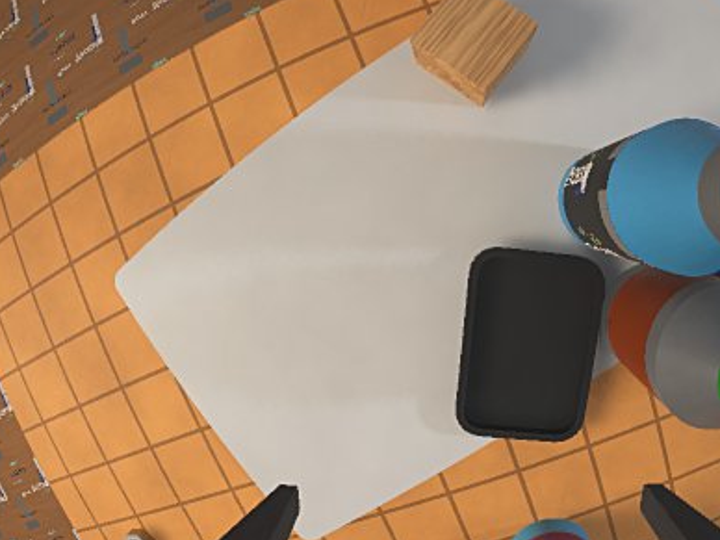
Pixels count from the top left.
**Question:** Can you tell me whether the spot at pixel (711, 360) or the tray near (527, 344) is closer to the camera?
[A] the tray near (527, 344) [B] the spot at pixel (711, 360)
**Answer:** B

**Question:** Please report the distance between the lens and the spot at pixel (166, 355).
[A] 7.6 inches [B] 12.2 inches
**Answer:** B

**Question:** What's the z-distance of the bottle near (676, 197) from the camera?
[A] 2.8 inches [B] 1.6 inches [C] 5.1 inches
**Answer:** C

